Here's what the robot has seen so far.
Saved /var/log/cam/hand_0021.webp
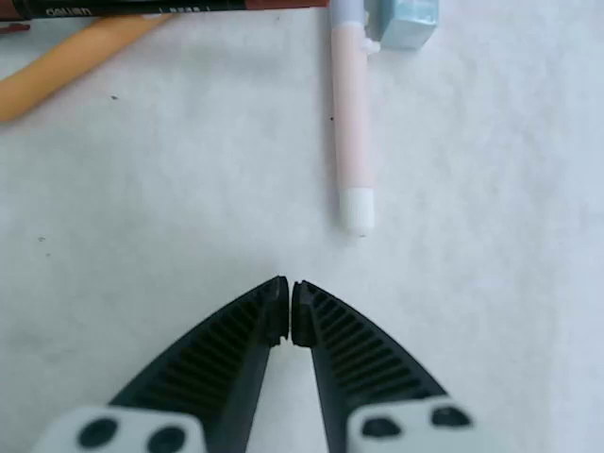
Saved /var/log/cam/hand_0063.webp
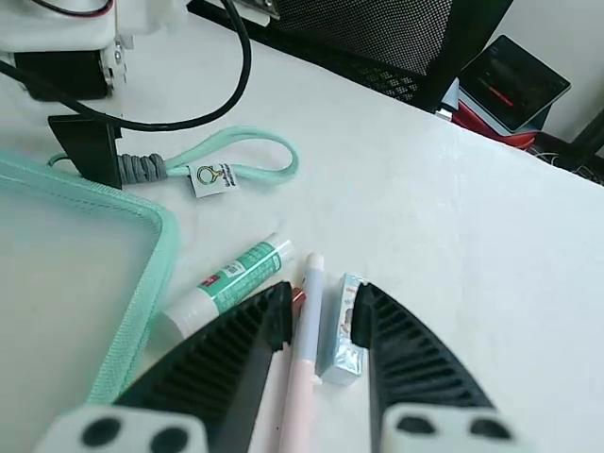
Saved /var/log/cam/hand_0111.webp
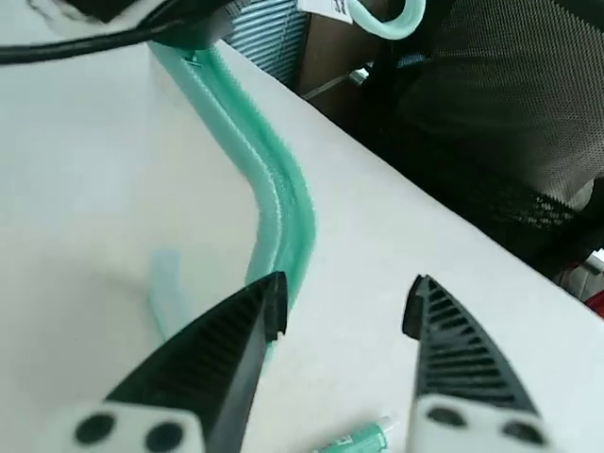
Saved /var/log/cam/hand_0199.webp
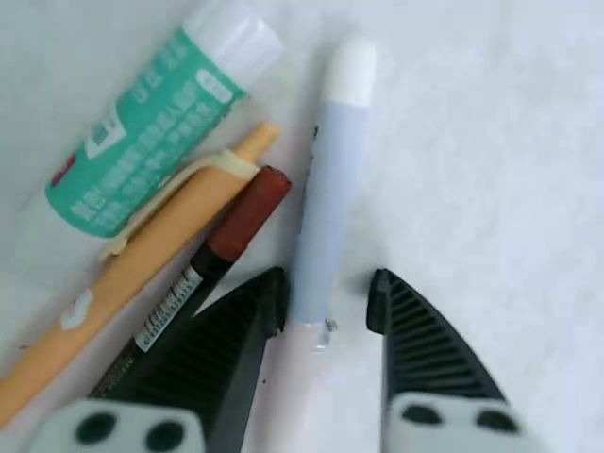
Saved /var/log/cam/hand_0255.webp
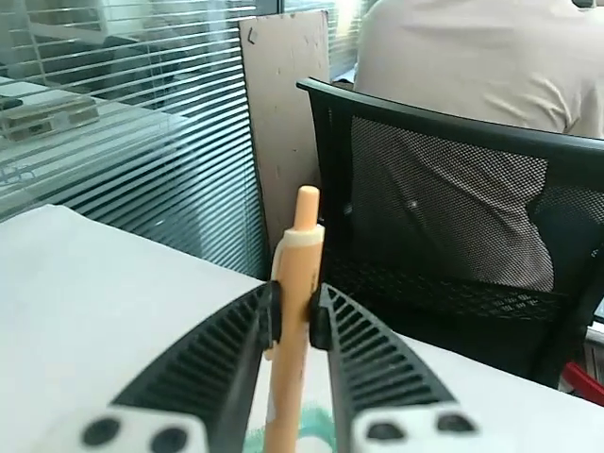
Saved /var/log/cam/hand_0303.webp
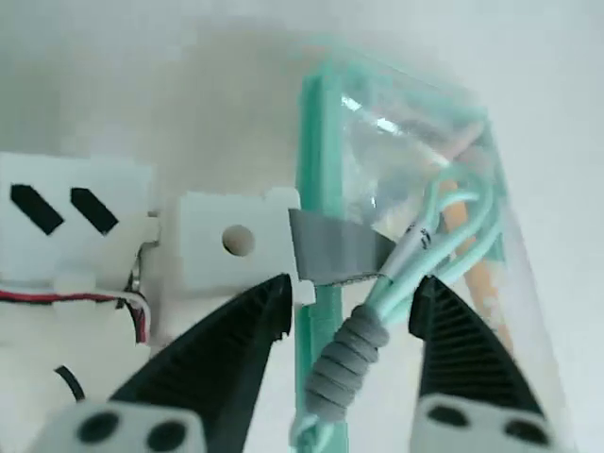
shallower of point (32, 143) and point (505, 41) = point (32, 143)
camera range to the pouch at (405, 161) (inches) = 11.0
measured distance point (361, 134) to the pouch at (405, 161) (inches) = 1.4
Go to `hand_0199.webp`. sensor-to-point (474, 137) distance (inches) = 4.6
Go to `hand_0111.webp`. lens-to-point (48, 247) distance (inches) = 13.2
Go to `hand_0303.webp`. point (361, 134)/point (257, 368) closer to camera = point (257, 368)
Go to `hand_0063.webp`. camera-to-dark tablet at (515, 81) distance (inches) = 49.2
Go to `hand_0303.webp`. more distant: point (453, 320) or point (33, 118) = point (33, 118)
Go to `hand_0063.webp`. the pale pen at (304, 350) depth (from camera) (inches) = 8.5
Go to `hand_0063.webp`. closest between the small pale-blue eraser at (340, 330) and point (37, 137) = small pale-blue eraser at (340, 330)
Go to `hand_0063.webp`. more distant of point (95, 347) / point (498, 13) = point (498, 13)
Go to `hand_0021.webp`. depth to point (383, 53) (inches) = 6.6
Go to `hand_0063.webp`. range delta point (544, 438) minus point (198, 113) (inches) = -3.5
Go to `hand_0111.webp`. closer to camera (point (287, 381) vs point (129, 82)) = point (287, 381)
